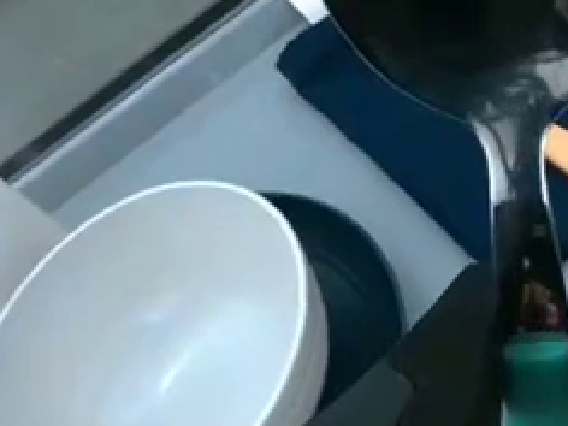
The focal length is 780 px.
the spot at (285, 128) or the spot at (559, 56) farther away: spot at (285, 128)
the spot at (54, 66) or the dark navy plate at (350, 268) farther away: spot at (54, 66)
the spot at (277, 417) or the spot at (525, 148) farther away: spot at (277, 417)
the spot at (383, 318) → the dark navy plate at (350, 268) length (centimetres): 3.4
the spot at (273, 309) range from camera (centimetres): 36.2
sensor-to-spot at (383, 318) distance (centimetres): 33.7
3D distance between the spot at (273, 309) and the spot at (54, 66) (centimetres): 211.8
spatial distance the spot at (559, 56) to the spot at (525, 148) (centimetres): 1.2
